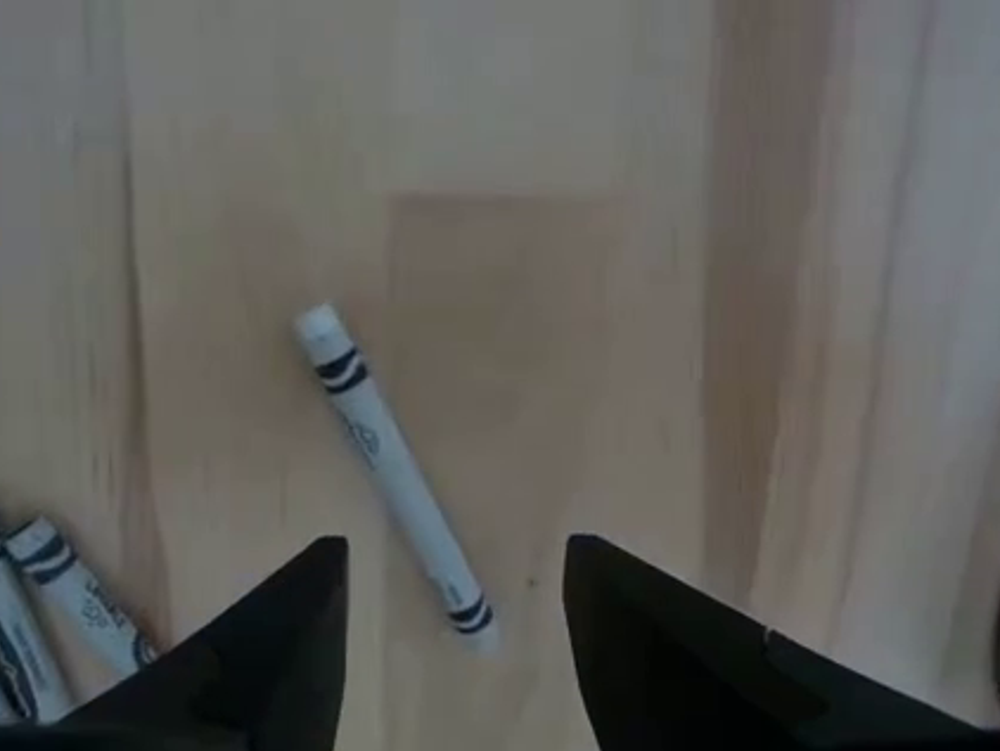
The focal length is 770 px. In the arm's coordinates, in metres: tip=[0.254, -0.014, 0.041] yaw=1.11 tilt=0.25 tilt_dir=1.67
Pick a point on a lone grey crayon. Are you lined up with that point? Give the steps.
Lone grey crayon: pixel (392, 470)
Going straight down, the gripper lands at: (388, 467)
Gap right in the image: about 0.001 m
Gap up in the image: about 0.000 m
Image right, in the arm's axes = (cos(yaw), sin(yaw)) = (cos(1.11), sin(1.11)) = (0.445, 0.896)
Image up, in the arm's axes = (-sin(yaw), cos(yaw)) = (-0.896, 0.445)
Move = gap right * image right + gap up * image up = 0.001 * (0.445, 0.896) + 0.000 * (-0.896, 0.445) = (0.000, 0.001) m
New position = tip + move = (0.254, -0.014) + (0.000, 0.001) = (0.254, -0.013) m
Length of the move = sqrt(0.000^2 + 0.001^2) = 0.001 m
Lined up (within 0.02 m)? 0.001 < 0.02, so yes
